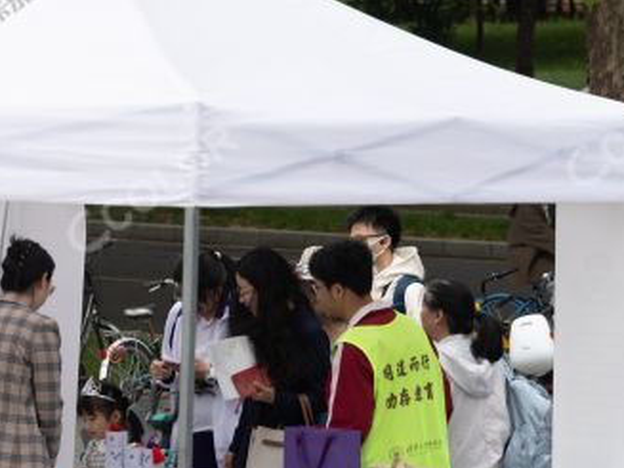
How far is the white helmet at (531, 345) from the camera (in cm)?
1792.4
